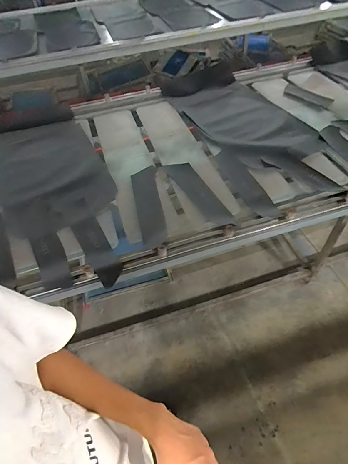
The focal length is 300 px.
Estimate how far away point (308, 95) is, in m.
1.514
